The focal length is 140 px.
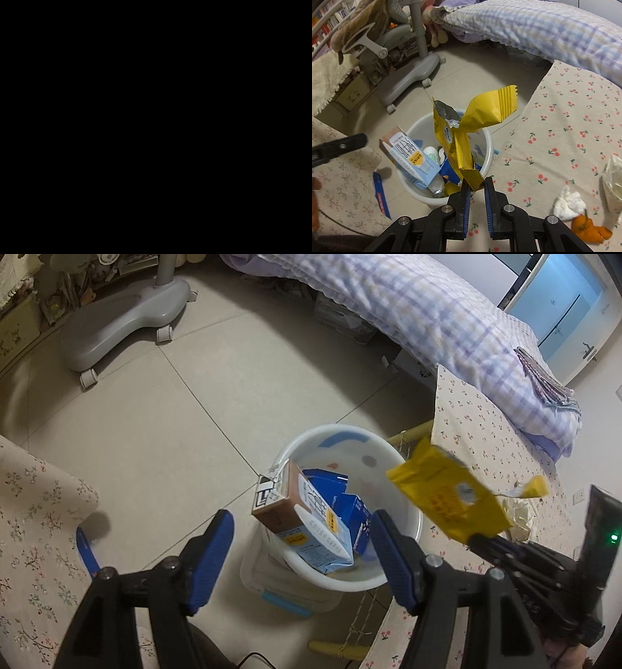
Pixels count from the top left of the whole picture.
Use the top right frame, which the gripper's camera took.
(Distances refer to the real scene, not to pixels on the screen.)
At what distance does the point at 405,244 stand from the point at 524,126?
0.22m

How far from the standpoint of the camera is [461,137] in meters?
0.10

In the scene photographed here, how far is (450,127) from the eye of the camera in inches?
4.43

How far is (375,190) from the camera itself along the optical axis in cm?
50.8

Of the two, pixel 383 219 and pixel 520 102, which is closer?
pixel 383 219

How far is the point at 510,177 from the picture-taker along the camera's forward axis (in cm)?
17.3

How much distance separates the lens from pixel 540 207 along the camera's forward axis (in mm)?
133

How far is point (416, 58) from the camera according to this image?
43.69 inches

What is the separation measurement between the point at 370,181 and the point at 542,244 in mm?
696

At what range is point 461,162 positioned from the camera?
10.1 centimetres

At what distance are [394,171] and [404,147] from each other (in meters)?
0.49

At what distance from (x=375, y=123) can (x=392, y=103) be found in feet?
0.72

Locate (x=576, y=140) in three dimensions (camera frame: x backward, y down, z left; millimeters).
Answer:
(-164, 16, -162)

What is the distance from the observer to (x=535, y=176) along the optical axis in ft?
0.52

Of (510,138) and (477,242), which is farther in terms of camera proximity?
(510,138)

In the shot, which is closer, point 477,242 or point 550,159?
point 477,242

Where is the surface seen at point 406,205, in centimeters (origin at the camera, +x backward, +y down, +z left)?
(-49.5, 32.3, 26.5)
